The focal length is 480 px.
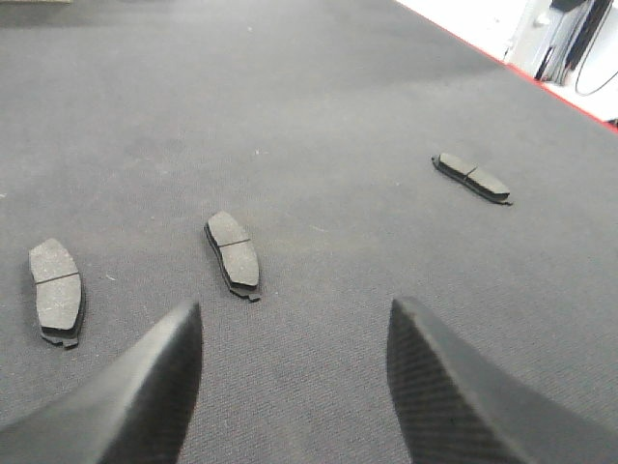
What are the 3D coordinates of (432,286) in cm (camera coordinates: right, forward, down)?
(13.6, 47.0, 7.4)

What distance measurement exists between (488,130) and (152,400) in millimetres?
752

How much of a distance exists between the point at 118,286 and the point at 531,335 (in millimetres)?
376

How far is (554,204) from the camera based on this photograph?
612 millimetres

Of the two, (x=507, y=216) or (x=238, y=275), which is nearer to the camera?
(x=238, y=275)

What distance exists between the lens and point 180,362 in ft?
0.331

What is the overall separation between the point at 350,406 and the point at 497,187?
363 mm

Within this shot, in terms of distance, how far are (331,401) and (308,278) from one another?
0.121 metres

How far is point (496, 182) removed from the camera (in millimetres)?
606

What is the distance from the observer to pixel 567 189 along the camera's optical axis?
0.643m

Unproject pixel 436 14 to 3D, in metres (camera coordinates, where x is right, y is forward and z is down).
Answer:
(0.347, 1.166, -0.479)

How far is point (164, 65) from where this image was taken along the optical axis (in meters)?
0.756

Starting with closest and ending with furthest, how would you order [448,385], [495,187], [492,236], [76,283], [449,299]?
1. [448,385]
2. [76,283]
3. [449,299]
4. [492,236]
5. [495,187]

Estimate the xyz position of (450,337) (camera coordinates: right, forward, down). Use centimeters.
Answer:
(3.2, 9.8, 2.6)

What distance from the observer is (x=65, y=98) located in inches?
25.16

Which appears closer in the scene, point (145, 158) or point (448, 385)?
point (448, 385)

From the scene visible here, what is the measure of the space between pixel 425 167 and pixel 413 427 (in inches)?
22.17

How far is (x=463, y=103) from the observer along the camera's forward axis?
804 millimetres

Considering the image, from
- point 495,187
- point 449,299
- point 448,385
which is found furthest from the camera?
point 495,187

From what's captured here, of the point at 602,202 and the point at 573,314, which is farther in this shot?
the point at 602,202

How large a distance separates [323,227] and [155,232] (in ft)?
0.568

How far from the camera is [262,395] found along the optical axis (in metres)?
0.360

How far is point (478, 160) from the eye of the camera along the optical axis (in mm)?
667
